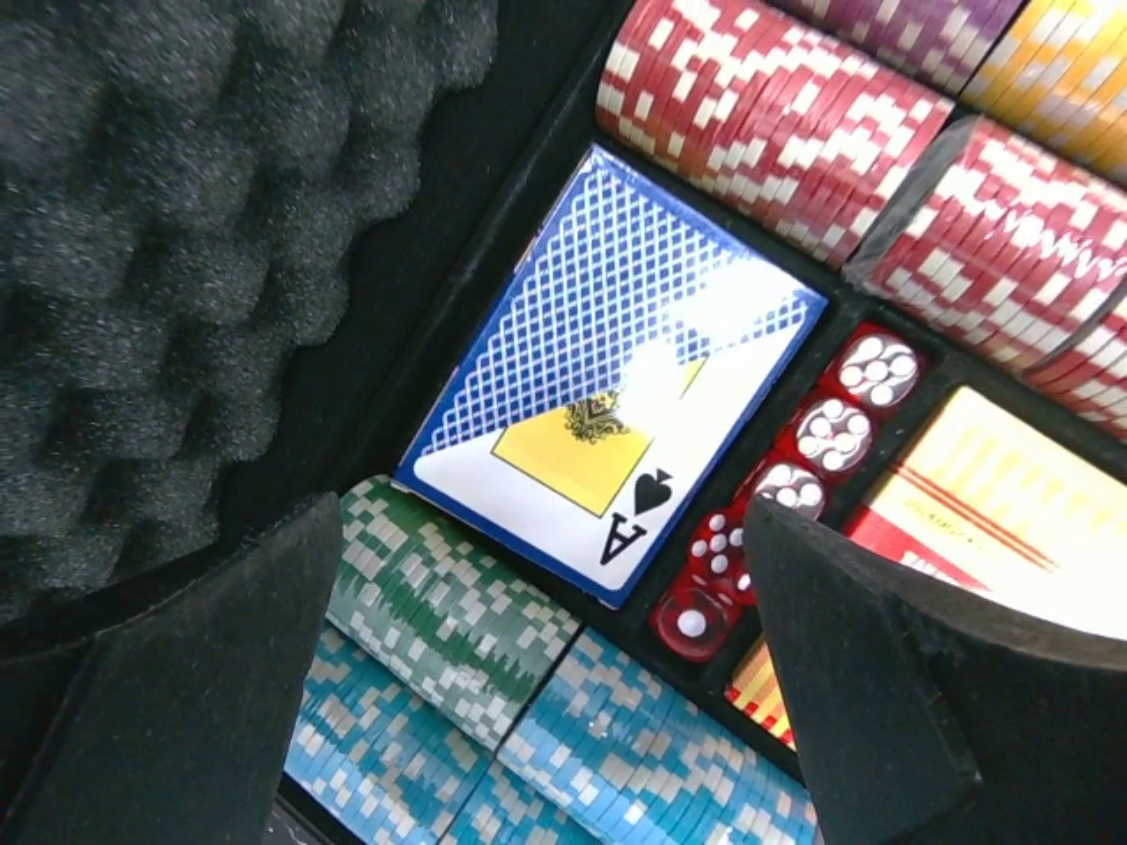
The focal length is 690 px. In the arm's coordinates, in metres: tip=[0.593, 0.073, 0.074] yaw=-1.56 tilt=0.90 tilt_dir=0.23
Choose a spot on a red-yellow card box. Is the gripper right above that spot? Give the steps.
Red-yellow card box: at (1004, 509)
Going straight down, the gripper lands at: (567, 501)
Gap right in the picture ≈ 0.098 m
Gap up in the picture ≈ 0.001 m
Picture right, in the arm's axes = (cos(yaw), sin(yaw)) = (cos(-1.56), sin(-1.56)) = (0.011, -1.000)
Picture up, in the arm's axes = (-sin(yaw), cos(yaw)) = (1.000, 0.011)
Move = gap right * picture right + gap up * picture up = 0.098 * (0.011, -1.000) + 0.001 * (1.000, 0.011) = (0.002, -0.098) m
Goal = tip + move = (0.593, 0.073) + (0.002, -0.098) = (0.595, -0.025) m
Length of the move = sqrt(0.002^2 + (-0.098)^2) = 0.098 m
Lined up (within 0.02 m)? 0.098 >= 0.02, so no
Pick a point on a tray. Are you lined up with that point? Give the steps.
Tray: at (472, 282)
Going straight down, the gripper lands at: (567, 501)
Gap right in the picture ≈ -0.020 m
Gap up in the picture ≈ 0.052 m
Picture right, in the arm's axes = (cos(yaw), sin(yaw)) = (cos(-1.56), sin(-1.56)) = (0.011, -1.000)
Picture up, in the arm's axes = (-sin(yaw), cos(yaw)) = (1.000, 0.011)
Move = gap right * picture right + gap up * picture up = -0.020 * (0.011, -1.000) + 0.052 * (1.000, 0.011) = (0.052, 0.021) m
Goal = tip + move = (0.593, 0.073) + (0.052, 0.021) = (0.645, 0.094) m
Length of the move = sqrt(0.052^2 + 0.021^2) = 0.056 m
Lined up (within 0.02 m)? 0.056 >= 0.02, so no
